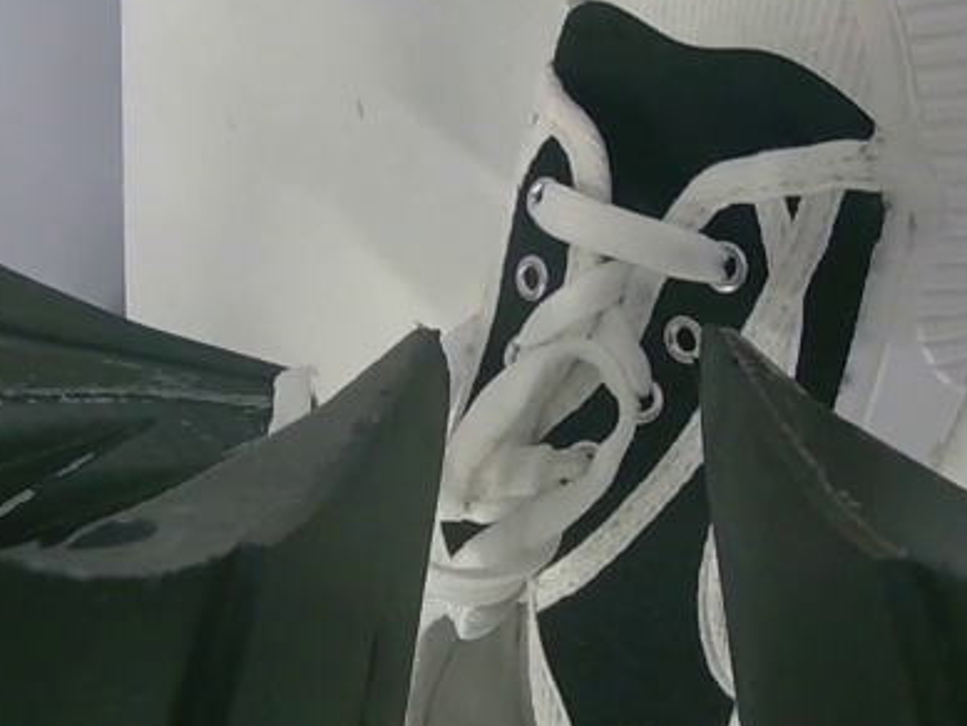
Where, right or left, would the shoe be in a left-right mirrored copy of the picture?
left
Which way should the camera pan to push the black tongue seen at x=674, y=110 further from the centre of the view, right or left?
left
